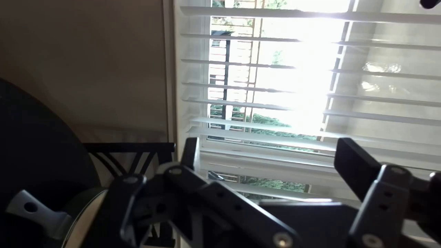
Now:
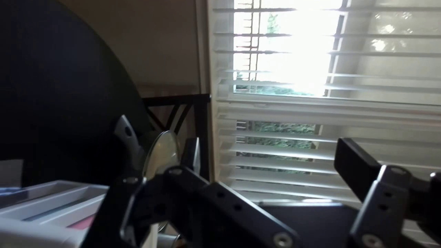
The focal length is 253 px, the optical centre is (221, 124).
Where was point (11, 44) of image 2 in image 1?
out of view
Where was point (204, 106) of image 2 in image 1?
[170, 155]
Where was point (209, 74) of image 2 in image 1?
[177, 123]
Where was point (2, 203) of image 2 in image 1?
out of view
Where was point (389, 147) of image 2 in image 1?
hidden
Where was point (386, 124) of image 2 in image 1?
hidden
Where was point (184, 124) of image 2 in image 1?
[150, 171]
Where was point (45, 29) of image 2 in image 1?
out of view
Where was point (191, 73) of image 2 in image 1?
[160, 120]
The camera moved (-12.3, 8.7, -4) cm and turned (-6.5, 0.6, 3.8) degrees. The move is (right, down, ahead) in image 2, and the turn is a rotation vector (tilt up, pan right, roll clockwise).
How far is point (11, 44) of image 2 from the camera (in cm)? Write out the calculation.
Match in image 1: out of view, so can't triangulate
Depth by eye ≈ 31.6 cm
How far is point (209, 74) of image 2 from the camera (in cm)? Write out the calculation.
Match in image 1: (177, 123)
Lens distortion: small
Without the rotation = (177, 123) rotated by (6.5, -0.6, -3.8) degrees = (173, 97)
Parallax in x = 173 - 209 = -36 px
Pixels from centre = 173 - 221 = -48 px
Depth = (focal length × move right - pixels from centre × move ahead) / parallax = (253 × (-12.3) - (-48) × (-4)) / (-36) = (-3111.9 - 192) / (-36) = -3303.9 / (-36) = 91.8 cm
